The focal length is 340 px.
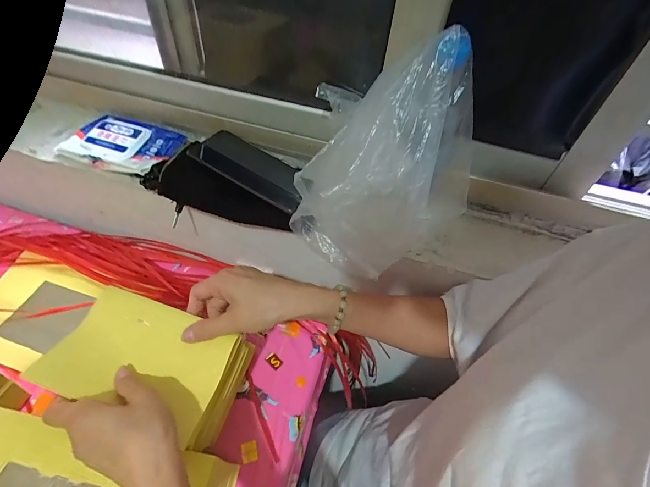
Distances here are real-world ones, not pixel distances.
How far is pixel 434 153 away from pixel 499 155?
18.3 cm

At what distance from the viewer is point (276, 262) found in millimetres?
517

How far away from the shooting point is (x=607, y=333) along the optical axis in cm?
20.2

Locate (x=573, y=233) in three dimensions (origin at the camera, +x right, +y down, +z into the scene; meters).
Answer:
(0.319, -0.012, 0.436)

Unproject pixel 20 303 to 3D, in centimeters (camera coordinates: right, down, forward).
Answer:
(-44.3, 8.7, 49.5)

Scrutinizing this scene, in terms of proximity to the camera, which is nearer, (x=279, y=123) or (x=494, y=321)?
(x=494, y=321)

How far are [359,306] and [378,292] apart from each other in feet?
0.425

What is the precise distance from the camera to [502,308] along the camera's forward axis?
0.326m

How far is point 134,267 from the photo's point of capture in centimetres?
51.6

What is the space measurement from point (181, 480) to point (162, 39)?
1.683ft

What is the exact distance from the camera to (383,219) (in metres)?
0.321

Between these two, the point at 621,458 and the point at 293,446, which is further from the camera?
the point at 293,446

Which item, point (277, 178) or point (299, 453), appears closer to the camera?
point (299, 453)

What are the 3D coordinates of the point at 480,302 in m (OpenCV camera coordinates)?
(0.164, 0.062, 0.358)

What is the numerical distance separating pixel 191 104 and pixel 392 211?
343 mm

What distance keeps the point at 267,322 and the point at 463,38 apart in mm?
296

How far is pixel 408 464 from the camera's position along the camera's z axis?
1.182 feet

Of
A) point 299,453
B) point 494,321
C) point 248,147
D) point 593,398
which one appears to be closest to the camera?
point 593,398

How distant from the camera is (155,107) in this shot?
499mm

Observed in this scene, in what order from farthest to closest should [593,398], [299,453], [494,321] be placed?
[299,453]
[494,321]
[593,398]

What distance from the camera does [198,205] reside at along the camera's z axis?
42.4 centimetres

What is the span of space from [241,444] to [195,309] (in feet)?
0.562

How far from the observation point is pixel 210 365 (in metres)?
0.338
